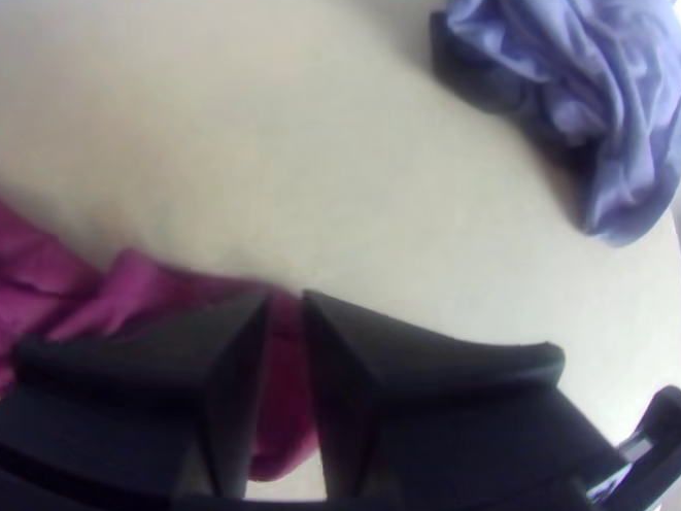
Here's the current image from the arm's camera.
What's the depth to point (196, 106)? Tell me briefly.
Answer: It's about 191 millimeters away.
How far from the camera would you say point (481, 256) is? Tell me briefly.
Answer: That's 181 millimeters.
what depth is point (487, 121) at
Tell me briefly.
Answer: The depth is 209 millimeters.
